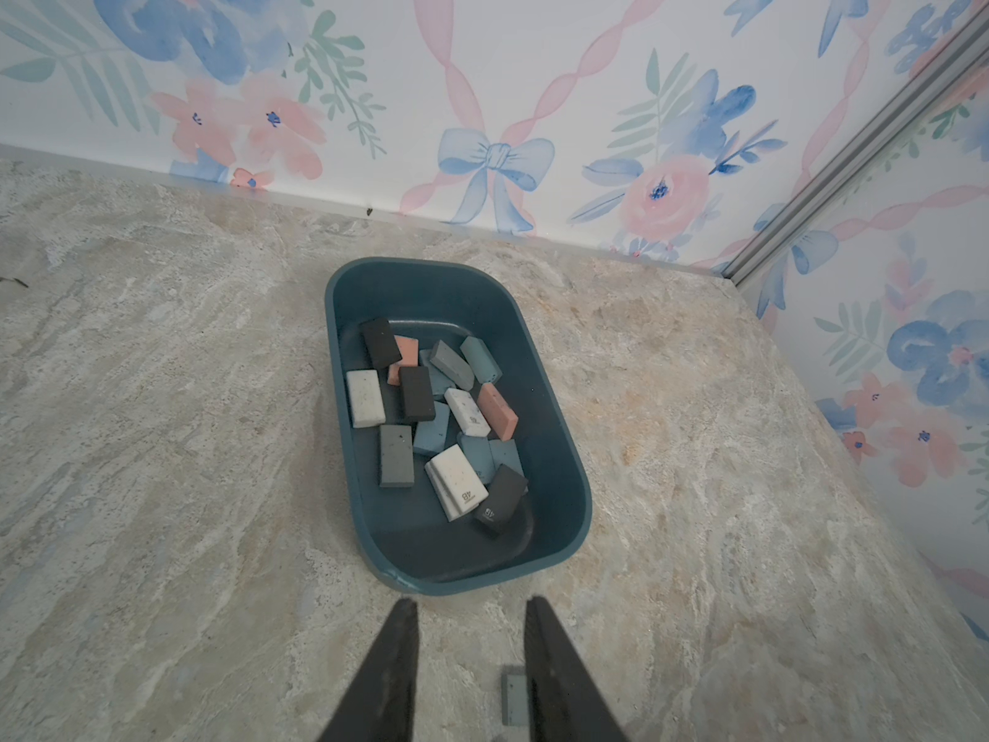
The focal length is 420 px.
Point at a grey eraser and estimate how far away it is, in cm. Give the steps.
Location: (397, 472)
Edge pixels: (396, 424), (397, 487)
Size in pixels = sqrt((397 - 396)^2 + (487 - 424)^2) = 63 px
True size ≈ 4.5 cm
Distance from the camera = focal length * true size / size in pixels = 420 * 4.5 / 63 = 30.0 cm
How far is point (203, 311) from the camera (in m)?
0.33
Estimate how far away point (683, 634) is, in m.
0.33
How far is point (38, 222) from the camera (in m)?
0.33
